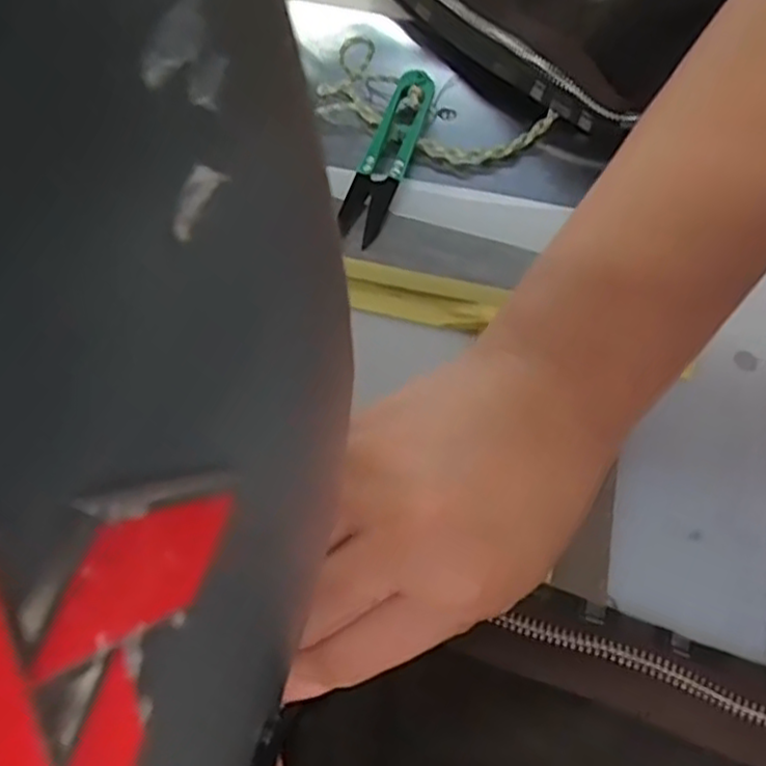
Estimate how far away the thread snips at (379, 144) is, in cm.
35.3
